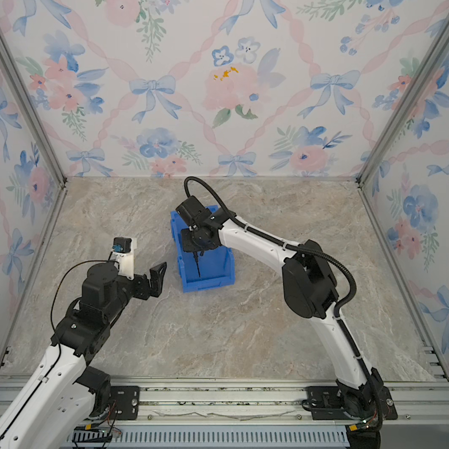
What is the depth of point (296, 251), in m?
0.597
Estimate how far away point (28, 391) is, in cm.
47.9
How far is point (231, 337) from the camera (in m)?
0.858
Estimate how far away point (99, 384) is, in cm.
65.8
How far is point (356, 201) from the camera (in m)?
1.158
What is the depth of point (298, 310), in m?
0.610
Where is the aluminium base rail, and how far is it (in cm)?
(163, 402), 76.9 cm
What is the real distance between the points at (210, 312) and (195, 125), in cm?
61.0
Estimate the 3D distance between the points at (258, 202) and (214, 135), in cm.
28.8
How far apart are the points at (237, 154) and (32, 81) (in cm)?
71.0
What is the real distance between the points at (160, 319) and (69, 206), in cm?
54.7
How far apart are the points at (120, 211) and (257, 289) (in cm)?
54.3
